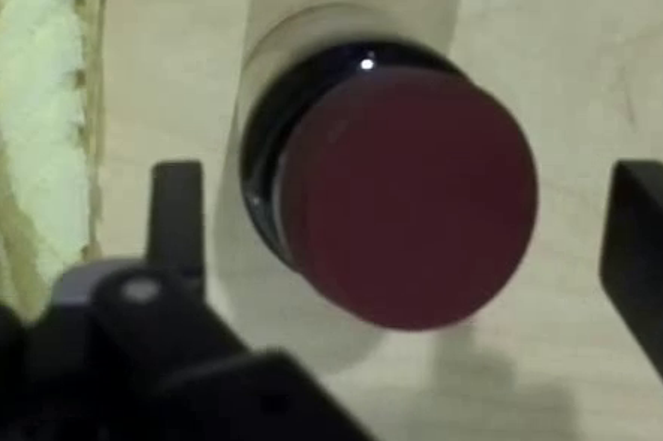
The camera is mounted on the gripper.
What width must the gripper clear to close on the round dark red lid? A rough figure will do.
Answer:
About 39 mm
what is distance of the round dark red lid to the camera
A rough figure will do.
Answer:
About 163 mm
